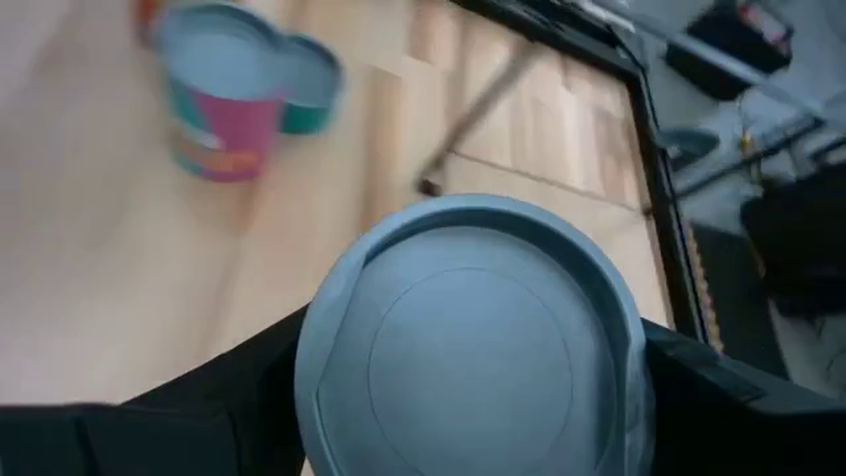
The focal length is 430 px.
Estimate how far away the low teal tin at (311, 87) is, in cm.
31.4
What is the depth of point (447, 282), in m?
0.085
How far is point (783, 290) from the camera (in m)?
1.931
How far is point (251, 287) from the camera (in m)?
0.261
